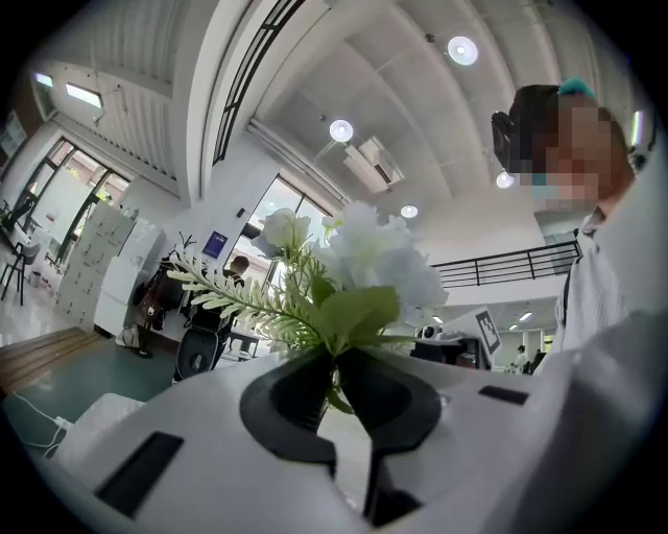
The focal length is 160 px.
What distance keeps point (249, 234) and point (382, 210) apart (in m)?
4.934

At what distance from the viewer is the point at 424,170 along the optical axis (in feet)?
13.599

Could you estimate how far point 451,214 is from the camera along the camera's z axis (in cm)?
468.3

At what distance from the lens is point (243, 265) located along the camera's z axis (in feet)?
5.286

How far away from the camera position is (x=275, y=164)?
361.4 centimetres

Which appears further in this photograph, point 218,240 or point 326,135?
point 326,135

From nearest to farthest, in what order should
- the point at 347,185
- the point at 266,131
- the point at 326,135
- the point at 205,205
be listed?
the point at 205,205, the point at 266,131, the point at 326,135, the point at 347,185

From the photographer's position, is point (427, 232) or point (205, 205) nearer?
point (205, 205)

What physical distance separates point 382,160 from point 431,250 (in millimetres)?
3390

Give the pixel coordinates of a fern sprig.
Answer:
(224, 292)

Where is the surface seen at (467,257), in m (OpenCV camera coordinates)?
(4.089, -0.272, 3.992)

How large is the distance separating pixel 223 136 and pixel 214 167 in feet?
2.549

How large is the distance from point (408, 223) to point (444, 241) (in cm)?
171.5

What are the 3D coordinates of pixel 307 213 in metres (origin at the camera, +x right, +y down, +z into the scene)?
(-0.759, -1.532, 4.415)

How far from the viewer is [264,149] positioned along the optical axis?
135.15 inches

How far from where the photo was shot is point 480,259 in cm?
349.3

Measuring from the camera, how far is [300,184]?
409.7 cm

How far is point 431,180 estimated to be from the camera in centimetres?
435.1
